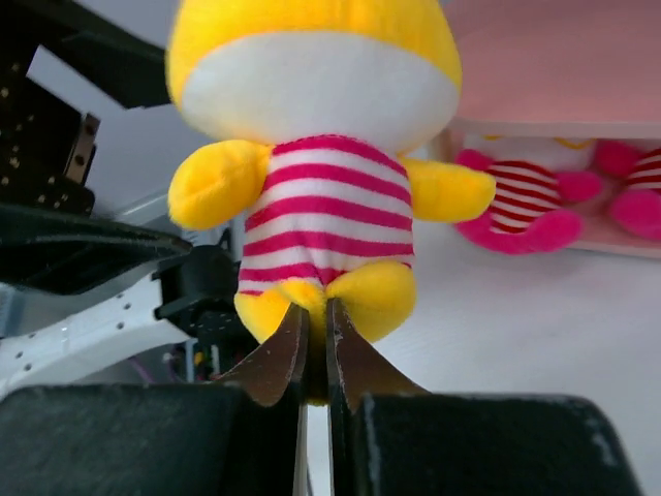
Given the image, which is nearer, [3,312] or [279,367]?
[279,367]

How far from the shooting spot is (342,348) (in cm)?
9.6

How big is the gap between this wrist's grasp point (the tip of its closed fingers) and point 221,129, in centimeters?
7.6

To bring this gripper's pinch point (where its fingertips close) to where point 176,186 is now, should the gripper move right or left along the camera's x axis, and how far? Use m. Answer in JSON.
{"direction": "left", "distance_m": 0.047}

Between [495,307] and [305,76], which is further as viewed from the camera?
[495,307]

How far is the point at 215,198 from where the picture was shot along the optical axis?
135 mm

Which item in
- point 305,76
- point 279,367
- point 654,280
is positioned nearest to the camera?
point 279,367

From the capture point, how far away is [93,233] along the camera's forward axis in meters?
0.165

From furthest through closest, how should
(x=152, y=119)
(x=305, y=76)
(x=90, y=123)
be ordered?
(x=152, y=119), (x=90, y=123), (x=305, y=76)

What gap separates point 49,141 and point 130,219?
1.668 ft

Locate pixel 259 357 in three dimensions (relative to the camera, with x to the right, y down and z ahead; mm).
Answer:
(-16, 24, 91)

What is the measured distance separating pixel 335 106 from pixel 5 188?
0.155 metres

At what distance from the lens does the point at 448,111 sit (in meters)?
0.167

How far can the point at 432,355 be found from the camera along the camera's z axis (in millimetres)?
419

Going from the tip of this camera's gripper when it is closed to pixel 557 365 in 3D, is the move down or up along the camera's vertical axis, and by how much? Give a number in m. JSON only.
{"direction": "down", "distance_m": 0.087}

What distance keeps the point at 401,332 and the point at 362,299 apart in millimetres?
317

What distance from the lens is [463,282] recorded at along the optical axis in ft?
1.462

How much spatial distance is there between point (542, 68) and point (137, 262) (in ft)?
1.025

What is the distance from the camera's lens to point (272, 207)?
0.145 metres

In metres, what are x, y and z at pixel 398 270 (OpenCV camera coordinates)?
(0.025, 0.007, 0.151)

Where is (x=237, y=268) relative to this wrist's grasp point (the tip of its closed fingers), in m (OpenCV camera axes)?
(-0.095, -0.003, 0.277)

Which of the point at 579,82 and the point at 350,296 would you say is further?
the point at 579,82

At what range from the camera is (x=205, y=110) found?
14.7cm

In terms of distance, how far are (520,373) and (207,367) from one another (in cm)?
35.4

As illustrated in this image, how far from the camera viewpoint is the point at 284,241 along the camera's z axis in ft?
0.463

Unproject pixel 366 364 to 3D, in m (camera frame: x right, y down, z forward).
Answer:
(0.008, 0.024, 0.087)

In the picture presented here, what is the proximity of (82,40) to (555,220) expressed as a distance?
358 mm
